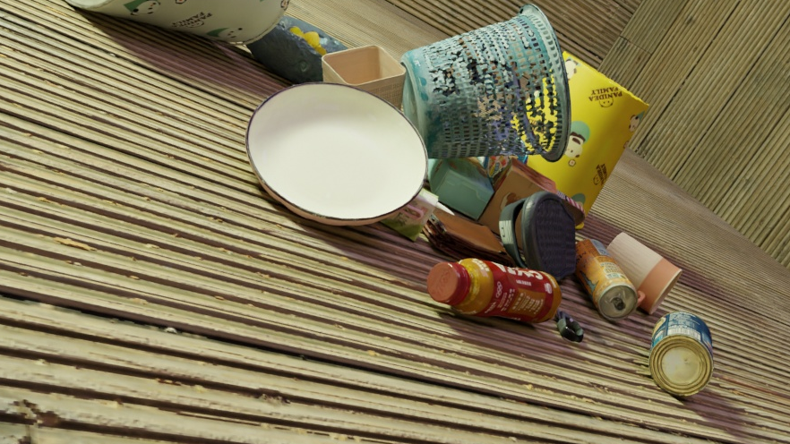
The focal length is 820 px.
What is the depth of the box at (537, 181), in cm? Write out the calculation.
Edges: (499, 179), (585, 217)
Actual size ≈ 14.9 cm
Apparent size = √((585 − 499)² + (217 − 179)²) = 94 px
Distance from the camera = focal length × actual size ÷ apparent size = 820 × 14.9 ÷ 94 = 130.0 cm
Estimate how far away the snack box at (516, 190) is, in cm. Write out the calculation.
Edges: (480, 223), (547, 178)
Actual size ≈ 11.7 cm
Apparent size = √((547 − 480)² + (223 − 178)²) = 81 px
Distance from the camera = focal length × actual size ÷ apparent size = 820 × 11.7 ÷ 81 = 118.4 cm
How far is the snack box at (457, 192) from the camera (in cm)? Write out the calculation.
Edges: (429, 188), (493, 188)
Actual size ≈ 9.5 cm
Apparent size = 493 − 429 = 64 px
Distance from the camera = focal length × actual size ÷ apparent size = 820 × 9.5 ÷ 64 = 121.7 cm
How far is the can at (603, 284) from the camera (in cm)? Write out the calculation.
Edges: (577, 242), (628, 315)
Actual size ≈ 12.5 cm
Apparent size = √((628 − 577)² + (315 − 242)²) = 89 px
Distance from the camera = focal length × actual size ÷ apparent size = 820 × 12.5 ÷ 89 = 115.2 cm
